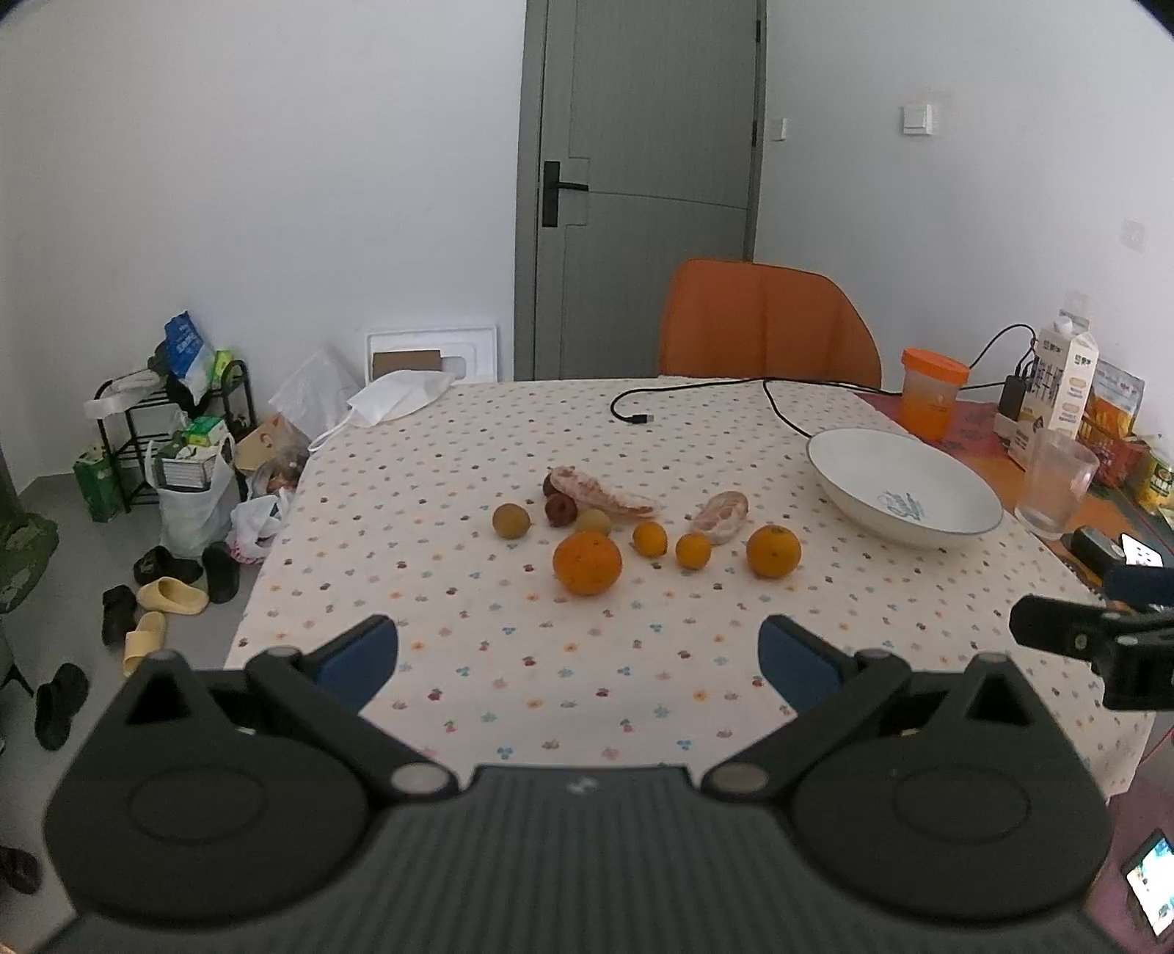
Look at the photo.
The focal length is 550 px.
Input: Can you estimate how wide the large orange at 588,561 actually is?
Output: 4.1 cm wide.
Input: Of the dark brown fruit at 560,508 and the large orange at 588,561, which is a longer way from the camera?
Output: The dark brown fruit is farther.
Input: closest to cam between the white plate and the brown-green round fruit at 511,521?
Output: It's the brown-green round fruit.
